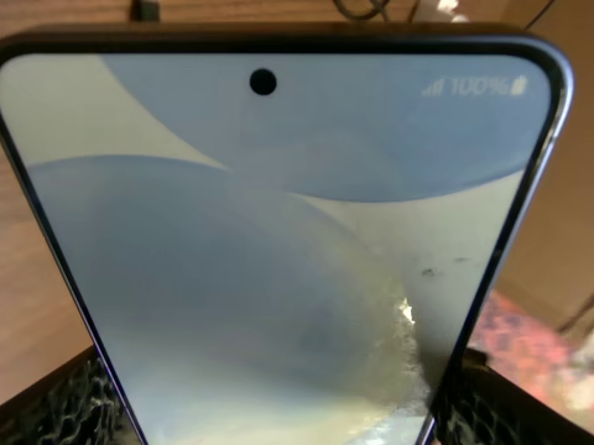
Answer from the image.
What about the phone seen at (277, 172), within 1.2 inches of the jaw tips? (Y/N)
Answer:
N.
